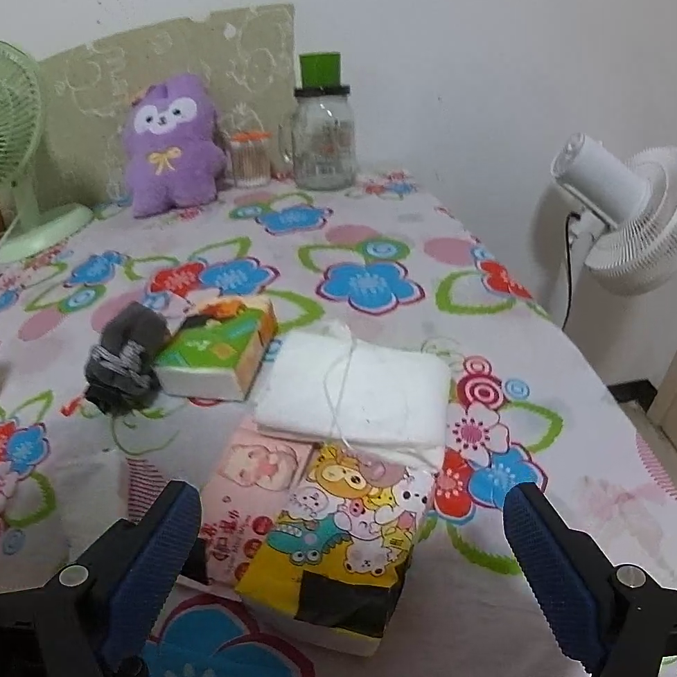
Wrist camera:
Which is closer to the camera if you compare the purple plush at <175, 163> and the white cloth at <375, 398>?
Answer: the white cloth
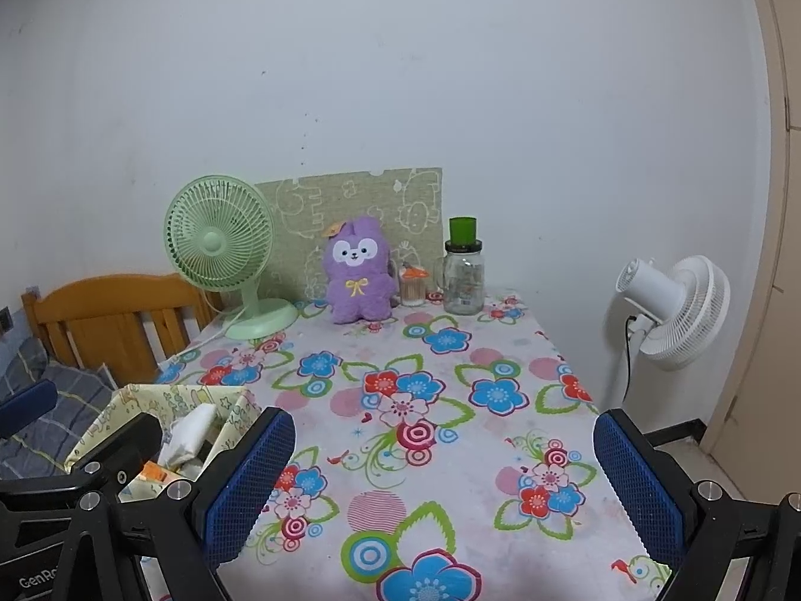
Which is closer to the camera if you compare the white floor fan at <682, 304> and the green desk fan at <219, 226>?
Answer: the green desk fan
